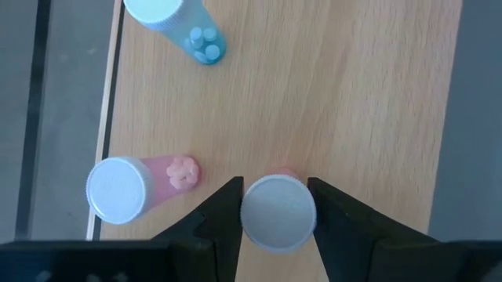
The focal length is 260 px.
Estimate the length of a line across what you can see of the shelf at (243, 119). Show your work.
True size ≈ 20.2 cm
Opposite edges: (106, 119), (443, 119)
Apparent size = 443 - 106 = 337 px
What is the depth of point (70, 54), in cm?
108.3
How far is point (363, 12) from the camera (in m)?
0.138
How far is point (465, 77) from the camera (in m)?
0.167
